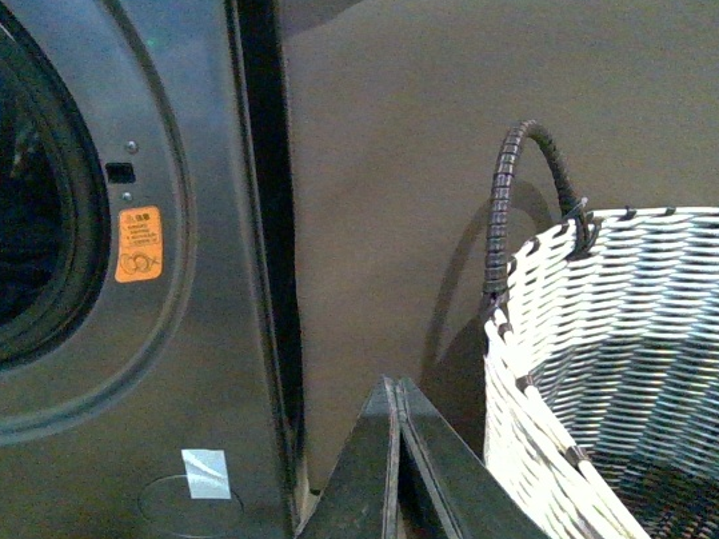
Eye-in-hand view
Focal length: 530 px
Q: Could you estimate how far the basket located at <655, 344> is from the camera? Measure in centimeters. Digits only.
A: 46.7
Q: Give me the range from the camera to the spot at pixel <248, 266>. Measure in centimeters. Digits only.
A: 40.1
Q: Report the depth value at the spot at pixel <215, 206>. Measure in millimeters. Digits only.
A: 376
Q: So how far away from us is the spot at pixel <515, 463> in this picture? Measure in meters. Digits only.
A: 0.250
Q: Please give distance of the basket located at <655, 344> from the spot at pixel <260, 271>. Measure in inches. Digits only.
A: 13.5
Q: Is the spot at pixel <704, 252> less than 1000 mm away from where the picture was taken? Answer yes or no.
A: Yes
